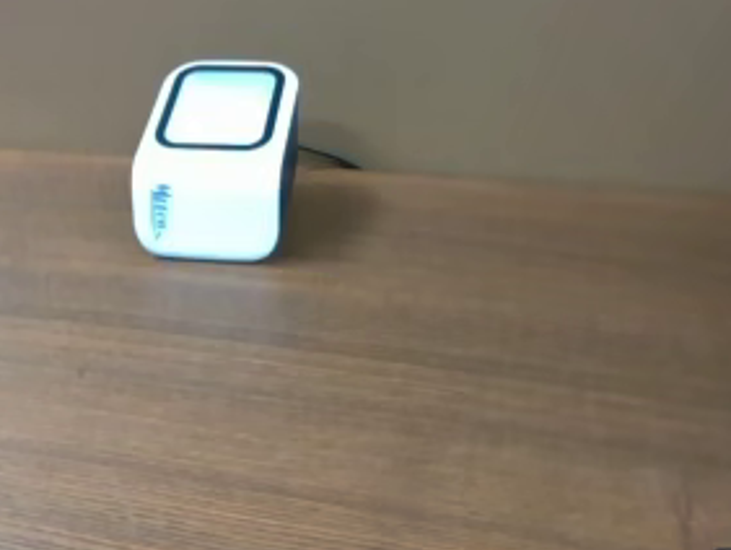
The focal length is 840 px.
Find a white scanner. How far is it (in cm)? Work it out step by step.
Pixel: (213, 151)
Opposite edges: (136, 156), (294, 163)
Apparent size = sqrt((294 - 136)^2 + (163 - 156)^2) = 158 px
True size: about 9.4 cm
Distance from the camera = focal length * true size / apparent size = 840 * 9.4 / 158 = 50.0 cm
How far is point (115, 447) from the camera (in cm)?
36.9
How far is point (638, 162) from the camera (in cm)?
57.5
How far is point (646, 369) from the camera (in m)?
0.406
